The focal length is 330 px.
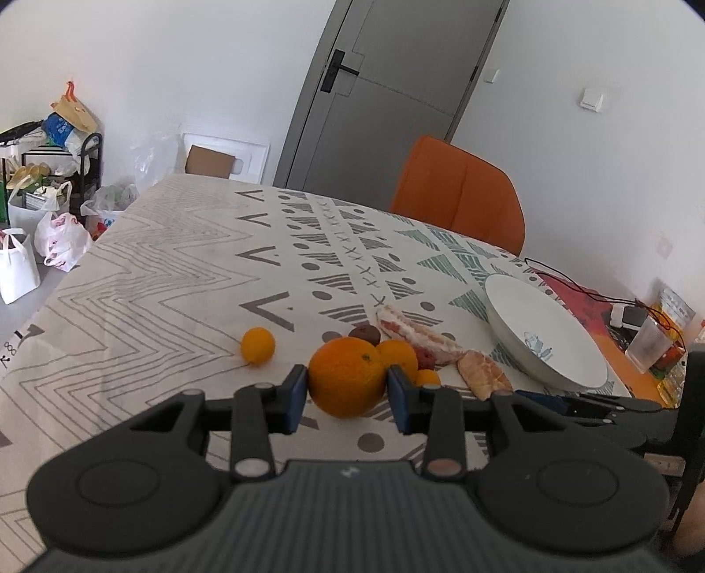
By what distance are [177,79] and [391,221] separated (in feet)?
4.730

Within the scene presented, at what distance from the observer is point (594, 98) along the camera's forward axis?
80.5cm

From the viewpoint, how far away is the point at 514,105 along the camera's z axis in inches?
48.50

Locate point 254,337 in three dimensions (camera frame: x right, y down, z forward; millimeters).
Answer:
(-62, 28, 208)

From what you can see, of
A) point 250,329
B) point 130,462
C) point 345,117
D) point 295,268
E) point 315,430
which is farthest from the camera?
point 345,117

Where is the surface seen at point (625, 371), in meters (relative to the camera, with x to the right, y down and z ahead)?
(0.521, 0.146, 0.439)

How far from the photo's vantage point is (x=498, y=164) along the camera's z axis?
134.5cm

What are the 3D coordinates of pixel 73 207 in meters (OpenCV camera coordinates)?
(-1.330, -0.416, 1.119)

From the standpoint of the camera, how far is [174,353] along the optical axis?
0.191 meters

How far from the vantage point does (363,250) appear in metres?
0.404

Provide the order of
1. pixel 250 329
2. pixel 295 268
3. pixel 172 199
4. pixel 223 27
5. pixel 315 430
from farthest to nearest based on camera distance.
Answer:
1. pixel 223 27
2. pixel 172 199
3. pixel 295 268
4. pixel 250 329
5. pixel 315 430

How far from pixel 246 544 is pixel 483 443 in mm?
228

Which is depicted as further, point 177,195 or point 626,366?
point 626,366

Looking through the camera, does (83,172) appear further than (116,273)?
Yes

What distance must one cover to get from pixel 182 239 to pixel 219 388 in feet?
0.594

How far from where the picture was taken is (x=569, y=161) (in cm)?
97.1

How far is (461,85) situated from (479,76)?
13.0 centimetres

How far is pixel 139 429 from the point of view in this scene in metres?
0.070

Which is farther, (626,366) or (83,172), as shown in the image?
(83,172)

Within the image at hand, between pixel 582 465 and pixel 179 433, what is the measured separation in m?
0.095

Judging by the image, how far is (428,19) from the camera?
1229 mm

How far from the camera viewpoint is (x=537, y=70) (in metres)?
1.065

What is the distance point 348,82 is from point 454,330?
1537 mm
